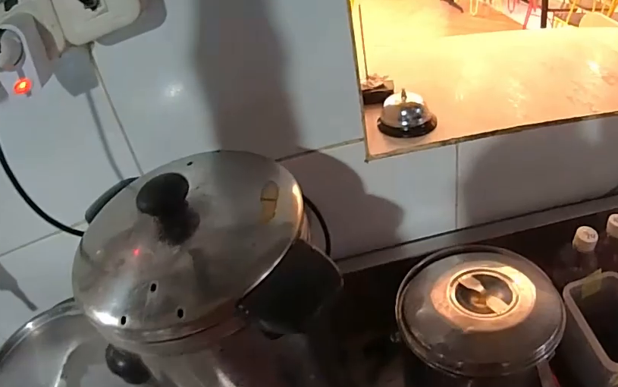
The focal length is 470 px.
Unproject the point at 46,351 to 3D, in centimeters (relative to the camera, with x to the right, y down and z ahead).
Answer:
(-35.9, 18.8, 52.9)

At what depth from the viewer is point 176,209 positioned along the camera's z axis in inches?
14.50

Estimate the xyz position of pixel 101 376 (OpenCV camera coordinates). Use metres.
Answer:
(-0.259, 0.206, 0.497)

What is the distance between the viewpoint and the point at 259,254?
0.359 metres

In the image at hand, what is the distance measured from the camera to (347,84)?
1.747ft

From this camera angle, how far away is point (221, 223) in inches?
19.36

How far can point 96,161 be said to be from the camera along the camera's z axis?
52.8 cm

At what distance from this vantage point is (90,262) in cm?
41.2

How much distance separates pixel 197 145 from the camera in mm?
552

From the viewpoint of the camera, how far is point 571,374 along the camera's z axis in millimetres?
547

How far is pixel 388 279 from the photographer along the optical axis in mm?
754
